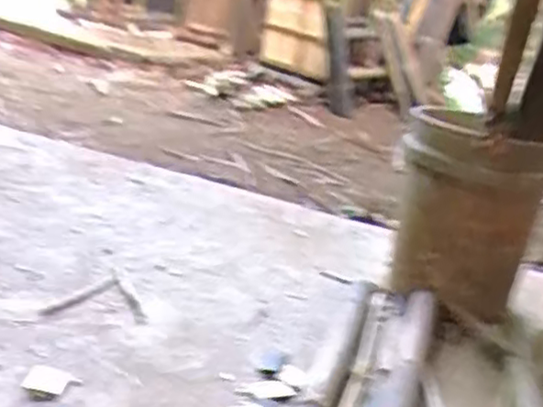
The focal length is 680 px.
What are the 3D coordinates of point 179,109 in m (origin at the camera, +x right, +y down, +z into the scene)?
(-0.376, -0.384, 2.793)

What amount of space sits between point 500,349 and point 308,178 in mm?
1409

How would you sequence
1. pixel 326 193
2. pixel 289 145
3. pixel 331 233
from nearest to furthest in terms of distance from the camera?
pixel 331 233
pixel 326 193
pixel 289 145

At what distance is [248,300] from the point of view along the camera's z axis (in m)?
1.244

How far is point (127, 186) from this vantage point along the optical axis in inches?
65.06

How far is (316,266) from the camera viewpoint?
140.2 centimetres

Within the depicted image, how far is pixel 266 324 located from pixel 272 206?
58.8 centimetres

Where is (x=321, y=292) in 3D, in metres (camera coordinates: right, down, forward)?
(0.095, 0.169, 1.283)

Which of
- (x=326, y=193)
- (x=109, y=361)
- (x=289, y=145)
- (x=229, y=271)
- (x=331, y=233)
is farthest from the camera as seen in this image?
(x=289, y=145)

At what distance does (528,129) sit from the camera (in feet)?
3.685

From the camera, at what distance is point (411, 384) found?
1.013 metres

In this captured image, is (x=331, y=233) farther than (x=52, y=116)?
No

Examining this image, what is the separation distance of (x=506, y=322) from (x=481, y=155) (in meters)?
0.316

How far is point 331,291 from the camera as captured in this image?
4.212 feet

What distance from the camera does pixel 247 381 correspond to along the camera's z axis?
1.026 m

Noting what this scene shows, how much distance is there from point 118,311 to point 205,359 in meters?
0.187

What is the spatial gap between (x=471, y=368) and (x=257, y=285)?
1.380 ft

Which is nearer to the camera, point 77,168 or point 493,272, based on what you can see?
point 493,272

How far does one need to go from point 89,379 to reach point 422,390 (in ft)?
1.599

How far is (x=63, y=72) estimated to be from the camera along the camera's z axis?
2818 millimetres

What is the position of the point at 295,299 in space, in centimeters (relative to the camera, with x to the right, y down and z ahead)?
(4.6, 17.9, 126.9)

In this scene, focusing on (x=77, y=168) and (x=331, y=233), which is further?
(x=77, y=168)

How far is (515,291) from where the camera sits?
1.374 meters
